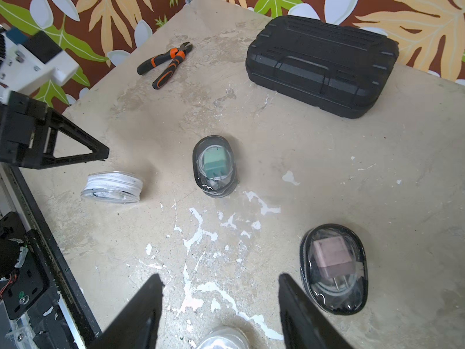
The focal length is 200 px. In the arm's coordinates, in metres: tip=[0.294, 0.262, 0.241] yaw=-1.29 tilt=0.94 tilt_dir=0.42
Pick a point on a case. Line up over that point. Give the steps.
Case: pixel (323, 63)
Going straight down, the gripper lands at: (246, 282)
Gap right in the image ~ 0.154 m
Gap up in the image ~ 0.316 m
Image right, in the arm's axes = (cos(yaw), sin(yaw)) = (cos(-1.29), sin(-1.29)) = (0.277, -0.961)
Image up, in the arm's axes = (-sin(yaw), cos(yaw)) = (0.961, 0.277)
Move = gap right * image right + gap up * image up = 0.154 * (0.277, -0.961) + 0.316 * (0.961, 0.277) = (0.346, -0.060) m
New position = tip + move = (0.294, 0.262) + (0.346, -0.060) = (0.640, 0.202) m
Length of the move = sqrt(0.346**2 + (-0.060)**2) = 0.351 m
Lined up already (within 0.02 m)? 0.351 >= 0.02, so no
